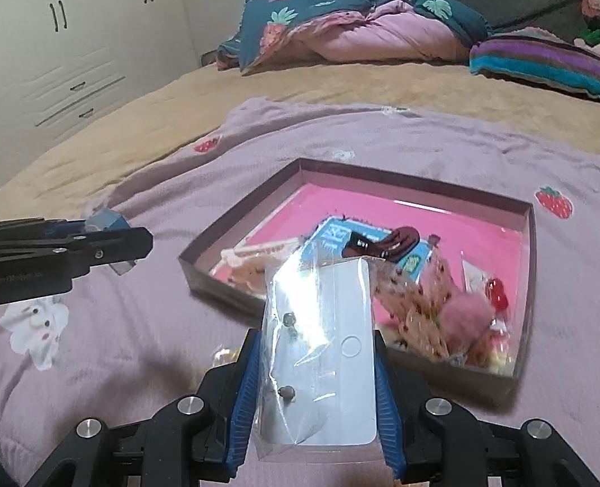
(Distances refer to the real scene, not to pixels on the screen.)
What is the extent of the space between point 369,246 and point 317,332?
0.603 feet

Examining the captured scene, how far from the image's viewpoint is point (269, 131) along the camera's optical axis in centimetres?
62.6

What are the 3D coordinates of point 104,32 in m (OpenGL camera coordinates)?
(-1.383, 1.488, -1.807)

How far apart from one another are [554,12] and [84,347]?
223.4 centimetres

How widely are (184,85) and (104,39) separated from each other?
1252 millimetres

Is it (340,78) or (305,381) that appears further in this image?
(340,78)

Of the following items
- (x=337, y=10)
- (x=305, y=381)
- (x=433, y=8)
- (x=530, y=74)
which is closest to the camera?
(x=305, y=381)

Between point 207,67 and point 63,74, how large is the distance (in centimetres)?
105.9

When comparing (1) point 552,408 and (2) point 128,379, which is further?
(2) point 128,379

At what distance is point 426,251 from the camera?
0.33 m

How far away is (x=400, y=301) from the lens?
233 millimetres

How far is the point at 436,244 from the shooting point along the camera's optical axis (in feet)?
1.11

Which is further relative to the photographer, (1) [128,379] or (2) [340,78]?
(2) [340,78]

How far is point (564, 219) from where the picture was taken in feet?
1.09

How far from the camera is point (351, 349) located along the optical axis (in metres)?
0.11

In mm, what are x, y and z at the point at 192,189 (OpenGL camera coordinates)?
(-156, 79, -481)

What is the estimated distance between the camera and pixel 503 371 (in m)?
0.21

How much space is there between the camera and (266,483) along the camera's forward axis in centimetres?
18.3

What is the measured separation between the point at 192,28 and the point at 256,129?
2.58 m

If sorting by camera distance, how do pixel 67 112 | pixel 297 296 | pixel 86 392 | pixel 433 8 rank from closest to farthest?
1. pixel 297 296
2. pixel 86 392
3. pixel 433 8
4. pixel 67 112

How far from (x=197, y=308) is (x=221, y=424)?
0.847 feet

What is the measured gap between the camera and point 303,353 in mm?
115

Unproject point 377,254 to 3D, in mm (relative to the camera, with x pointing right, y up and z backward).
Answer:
(65, -9, -289)
